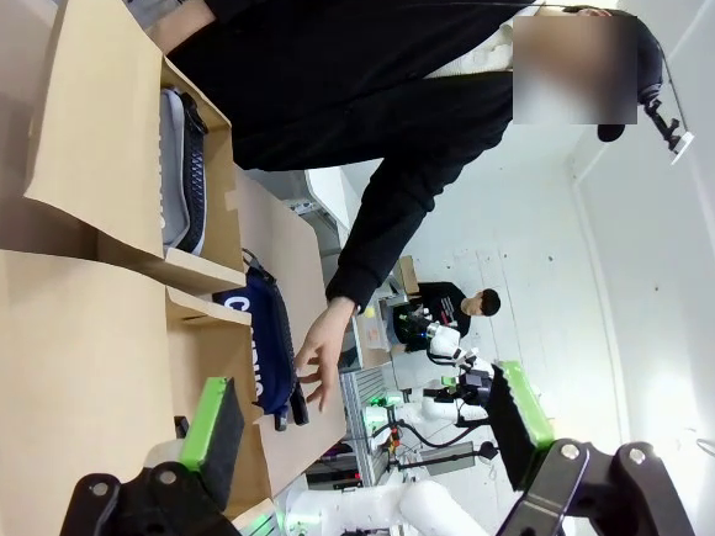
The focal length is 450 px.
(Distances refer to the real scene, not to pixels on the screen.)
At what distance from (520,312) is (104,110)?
3.352m

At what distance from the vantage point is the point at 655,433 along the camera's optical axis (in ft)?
8.219

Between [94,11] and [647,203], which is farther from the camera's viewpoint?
[647,203]

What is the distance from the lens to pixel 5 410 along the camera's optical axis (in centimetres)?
19.1

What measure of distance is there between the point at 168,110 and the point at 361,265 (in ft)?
1.376

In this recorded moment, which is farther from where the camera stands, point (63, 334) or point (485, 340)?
point (485, 340)

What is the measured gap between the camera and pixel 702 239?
6.600 feet

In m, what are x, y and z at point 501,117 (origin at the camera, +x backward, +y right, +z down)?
(-0.701, 0.244, -0.253)

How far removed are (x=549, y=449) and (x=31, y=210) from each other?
41.1 centimetres

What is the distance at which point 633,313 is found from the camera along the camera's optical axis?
2.814 metres

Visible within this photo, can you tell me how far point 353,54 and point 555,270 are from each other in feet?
10.365

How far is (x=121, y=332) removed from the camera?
0.303 m

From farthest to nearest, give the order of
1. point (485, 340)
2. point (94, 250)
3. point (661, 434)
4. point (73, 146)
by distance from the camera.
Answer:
point (485, 340)
point (661, 434)
point (94, 250)
point (73, 146)

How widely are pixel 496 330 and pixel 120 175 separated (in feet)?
10.673

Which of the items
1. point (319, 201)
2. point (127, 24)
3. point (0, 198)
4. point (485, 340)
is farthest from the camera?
point (485, 340)

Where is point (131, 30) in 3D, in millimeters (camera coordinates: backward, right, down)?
(-340, -211, -224)

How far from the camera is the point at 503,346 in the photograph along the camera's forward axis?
322.7 cm

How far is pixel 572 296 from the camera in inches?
127.86

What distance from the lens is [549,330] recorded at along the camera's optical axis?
10.524ft

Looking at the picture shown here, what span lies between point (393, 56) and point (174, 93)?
0.321 metres

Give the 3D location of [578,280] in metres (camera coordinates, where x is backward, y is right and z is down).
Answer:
(-3.271, 1.765, 0.100)

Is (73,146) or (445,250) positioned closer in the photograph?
(73,146)

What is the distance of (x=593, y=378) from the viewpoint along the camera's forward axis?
305.1 centimetres
